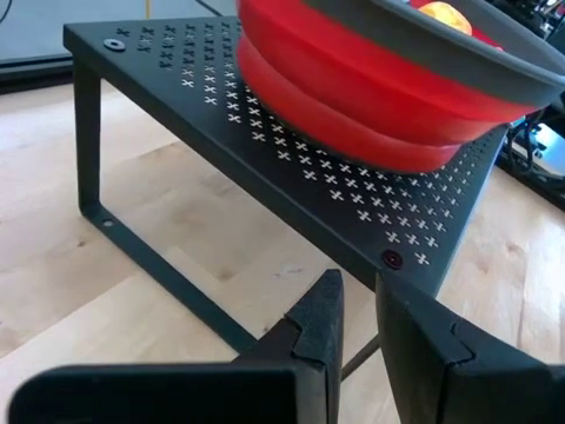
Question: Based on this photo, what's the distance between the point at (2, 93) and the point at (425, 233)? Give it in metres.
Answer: Straight line: 0.363 m.

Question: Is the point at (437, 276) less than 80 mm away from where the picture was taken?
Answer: no

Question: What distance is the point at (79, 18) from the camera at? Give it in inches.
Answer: Close to 85.4 in.

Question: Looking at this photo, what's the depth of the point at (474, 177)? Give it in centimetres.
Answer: It's roughly 23.7 cm from the lens.

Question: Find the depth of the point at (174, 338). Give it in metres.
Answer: Close to 0.243 m.

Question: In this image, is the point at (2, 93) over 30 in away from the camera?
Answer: no

